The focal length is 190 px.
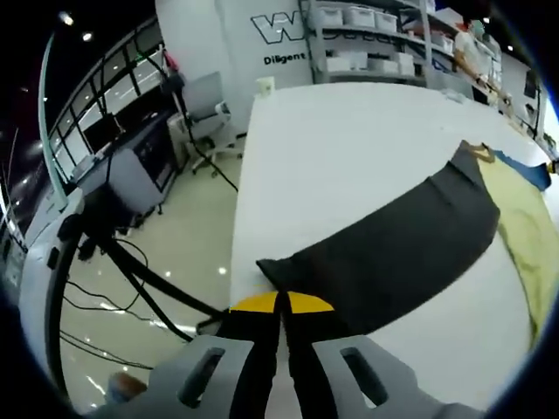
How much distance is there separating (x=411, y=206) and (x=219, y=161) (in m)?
2.044

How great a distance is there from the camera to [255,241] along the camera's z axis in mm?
187

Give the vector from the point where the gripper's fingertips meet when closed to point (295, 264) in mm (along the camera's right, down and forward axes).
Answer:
(14, -1, 33)

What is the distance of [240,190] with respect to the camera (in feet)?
0.816

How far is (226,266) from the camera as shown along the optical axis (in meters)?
1.058

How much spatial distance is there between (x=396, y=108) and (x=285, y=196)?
0.449 meters

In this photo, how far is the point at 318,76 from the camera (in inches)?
71.99

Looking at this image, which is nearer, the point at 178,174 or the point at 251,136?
the point at 251,136

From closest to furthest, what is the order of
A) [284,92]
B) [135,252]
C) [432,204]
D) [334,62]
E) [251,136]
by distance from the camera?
1. [432,204]
2. [251,136]
3. [284,92]
4. [135,252]
5. [334,62]

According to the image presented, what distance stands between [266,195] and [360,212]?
0.114 meters

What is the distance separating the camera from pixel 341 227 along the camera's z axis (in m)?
0.178

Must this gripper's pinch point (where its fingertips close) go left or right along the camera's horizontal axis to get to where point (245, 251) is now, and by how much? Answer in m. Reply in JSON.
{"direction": "left", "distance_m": 0.034}

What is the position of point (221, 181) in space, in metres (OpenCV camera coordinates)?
(-0.579, -0.260, 1.669)

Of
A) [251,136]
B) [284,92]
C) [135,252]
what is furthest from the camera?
[135,252]

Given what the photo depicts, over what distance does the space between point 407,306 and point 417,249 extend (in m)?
0.057

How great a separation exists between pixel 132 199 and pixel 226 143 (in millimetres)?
1247

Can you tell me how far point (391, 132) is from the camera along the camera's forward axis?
29.8 cm

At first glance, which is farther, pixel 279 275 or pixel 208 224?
pixel 208 224

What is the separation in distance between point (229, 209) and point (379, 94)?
123.3 centimetres

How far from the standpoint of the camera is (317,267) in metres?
0.152

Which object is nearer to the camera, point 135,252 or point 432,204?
point 432,204

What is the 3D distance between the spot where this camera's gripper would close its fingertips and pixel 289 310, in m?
0.035

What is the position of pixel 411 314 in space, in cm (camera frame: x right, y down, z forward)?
(10.3, 8.5, 10.4)

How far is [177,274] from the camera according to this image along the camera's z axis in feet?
3.483

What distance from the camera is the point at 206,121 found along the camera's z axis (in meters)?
1.703

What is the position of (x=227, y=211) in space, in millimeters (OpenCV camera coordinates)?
(-424, 22, 1379)

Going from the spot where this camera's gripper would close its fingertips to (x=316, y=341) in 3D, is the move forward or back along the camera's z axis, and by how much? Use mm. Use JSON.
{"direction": "back", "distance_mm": 65}
